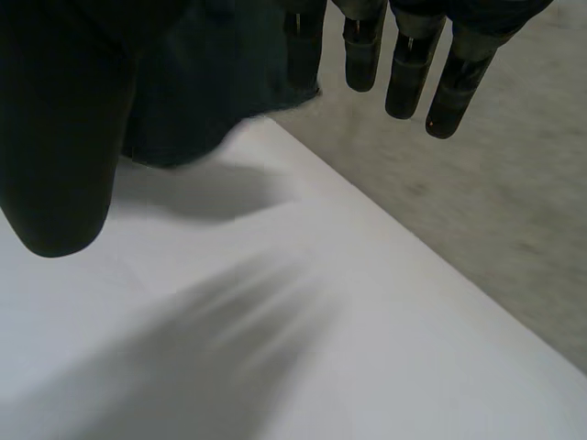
what is distance of the surface at (512, 363) to the camera
I need it in centimeters.
Approximately 54.6 centimetres
Which is closest to the camera between the surface at (435, 202) and the surface at (542, 93)?
The surface at (542, 93)
Work out how far the surface at (249, 181) is from the camera's viewpoint. I need it in centimeters.
Approximately 59.5 centimetres
distance the surface at (542, 93) and the surface at (512, 363)
I need it in centimeters.
Approximately 41.8 centimetres
